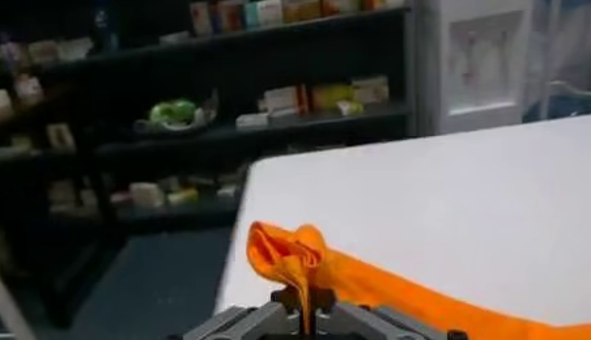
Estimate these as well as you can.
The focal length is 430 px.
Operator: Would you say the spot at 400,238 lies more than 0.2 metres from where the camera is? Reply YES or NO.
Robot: YES
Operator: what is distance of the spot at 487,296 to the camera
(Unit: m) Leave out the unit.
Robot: 0.35
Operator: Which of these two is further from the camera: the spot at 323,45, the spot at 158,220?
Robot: spot at 158,220
